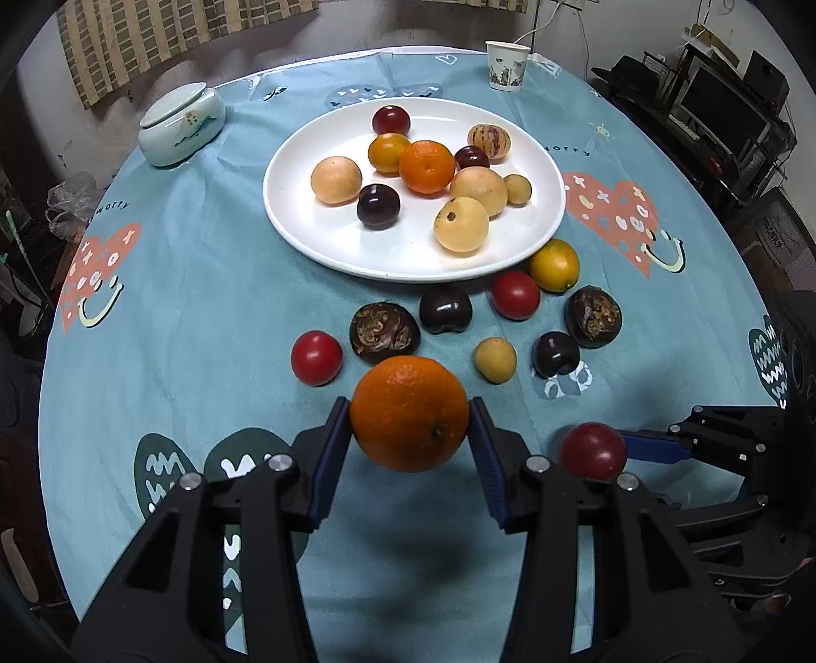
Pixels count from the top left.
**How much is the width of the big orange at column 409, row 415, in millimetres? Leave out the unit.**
43

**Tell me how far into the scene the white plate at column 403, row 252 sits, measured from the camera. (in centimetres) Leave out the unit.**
21.9

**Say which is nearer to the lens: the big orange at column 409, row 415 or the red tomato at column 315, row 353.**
big orange

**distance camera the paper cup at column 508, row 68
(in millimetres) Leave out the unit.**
340

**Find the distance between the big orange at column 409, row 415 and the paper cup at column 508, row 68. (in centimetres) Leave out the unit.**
50.6

